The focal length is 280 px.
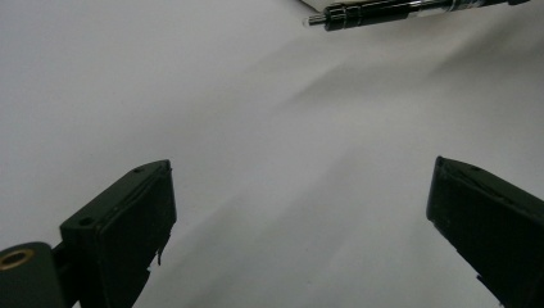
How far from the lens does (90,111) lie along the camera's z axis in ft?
0.52

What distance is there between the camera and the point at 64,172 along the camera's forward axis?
0.14 metres

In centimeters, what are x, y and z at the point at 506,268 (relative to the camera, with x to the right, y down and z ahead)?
(5.6, 2.7, 6.6)

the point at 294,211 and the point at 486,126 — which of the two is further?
the point at 486,126

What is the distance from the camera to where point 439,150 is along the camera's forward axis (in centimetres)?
15.3

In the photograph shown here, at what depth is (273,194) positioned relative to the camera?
136 mm

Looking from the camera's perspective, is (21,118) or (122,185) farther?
(21,118)

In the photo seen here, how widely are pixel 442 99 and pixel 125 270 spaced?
0.19m

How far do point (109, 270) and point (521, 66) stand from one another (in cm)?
26.0

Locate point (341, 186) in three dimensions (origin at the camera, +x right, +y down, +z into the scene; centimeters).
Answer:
(3.5, 1.6, 14.0)

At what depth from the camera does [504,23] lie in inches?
8.45

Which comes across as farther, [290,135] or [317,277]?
[290,135]

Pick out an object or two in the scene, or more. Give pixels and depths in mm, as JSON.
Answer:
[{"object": "pen", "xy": [397, 12], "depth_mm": 144}]

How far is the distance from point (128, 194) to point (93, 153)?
0.320ft

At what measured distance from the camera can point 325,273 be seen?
0.390 feet

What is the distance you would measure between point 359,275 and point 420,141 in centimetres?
8.3

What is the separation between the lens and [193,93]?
0.547ft

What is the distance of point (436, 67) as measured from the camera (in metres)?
0.19
